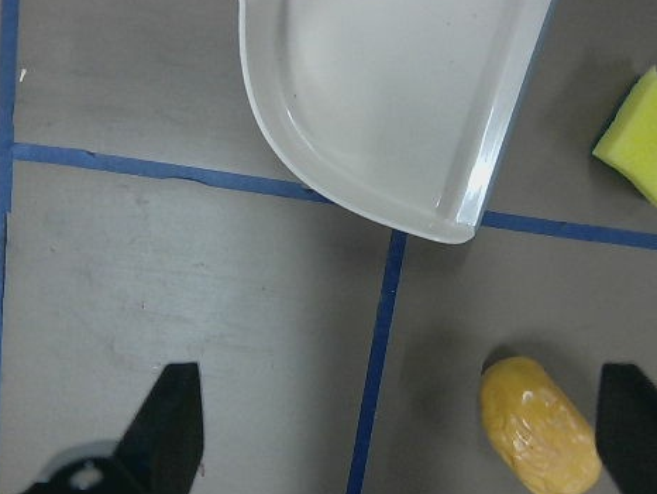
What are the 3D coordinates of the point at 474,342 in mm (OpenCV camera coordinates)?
(94, 61, 423)

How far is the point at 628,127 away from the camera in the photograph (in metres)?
0.368

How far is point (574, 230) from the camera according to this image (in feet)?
1.330

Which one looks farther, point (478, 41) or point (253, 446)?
point (253, 446)

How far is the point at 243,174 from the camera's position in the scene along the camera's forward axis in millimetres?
396

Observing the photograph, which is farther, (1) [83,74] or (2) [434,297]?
(2) [434,297]

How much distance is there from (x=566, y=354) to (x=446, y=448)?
0.100m

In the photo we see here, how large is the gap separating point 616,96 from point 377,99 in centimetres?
14.4

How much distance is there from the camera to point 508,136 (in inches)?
15.37

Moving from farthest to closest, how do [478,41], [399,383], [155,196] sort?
[399,383]
[155,196]
[478,41]

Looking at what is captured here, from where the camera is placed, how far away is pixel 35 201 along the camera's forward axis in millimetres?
400

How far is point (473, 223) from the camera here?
1.303 feet

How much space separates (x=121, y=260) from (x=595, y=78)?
30.5 centimetres

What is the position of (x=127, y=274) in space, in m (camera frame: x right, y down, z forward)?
(-0.123, 0.017, 0.411)

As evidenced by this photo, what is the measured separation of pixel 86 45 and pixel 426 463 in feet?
1.104

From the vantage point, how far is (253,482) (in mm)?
447

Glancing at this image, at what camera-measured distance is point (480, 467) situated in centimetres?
44.6

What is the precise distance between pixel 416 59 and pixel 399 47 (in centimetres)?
1.2

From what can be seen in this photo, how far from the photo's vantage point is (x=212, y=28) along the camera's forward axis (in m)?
0.375

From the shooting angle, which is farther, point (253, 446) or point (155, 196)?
point (253, 446)

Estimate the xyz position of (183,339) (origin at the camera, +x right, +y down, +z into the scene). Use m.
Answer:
(-0.091, 0.058, 0.421)

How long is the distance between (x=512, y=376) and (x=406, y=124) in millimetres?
162

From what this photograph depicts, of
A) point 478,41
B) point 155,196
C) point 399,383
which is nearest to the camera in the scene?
point 478,41
